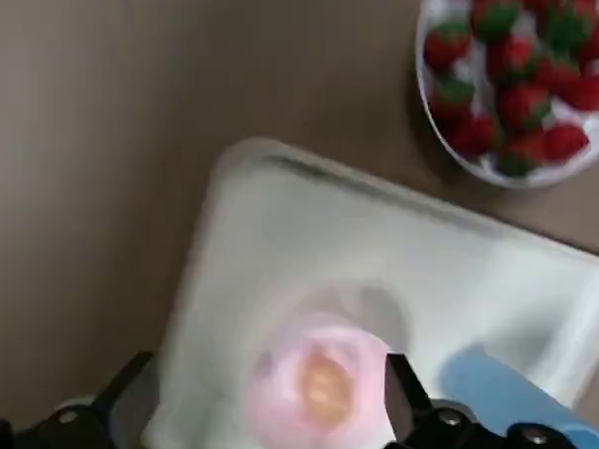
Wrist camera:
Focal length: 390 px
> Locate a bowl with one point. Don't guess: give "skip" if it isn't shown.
column 303, row 409
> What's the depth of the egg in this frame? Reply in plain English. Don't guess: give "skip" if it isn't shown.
About 306 millimeters from the camera.
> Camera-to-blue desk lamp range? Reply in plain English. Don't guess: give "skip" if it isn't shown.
skip
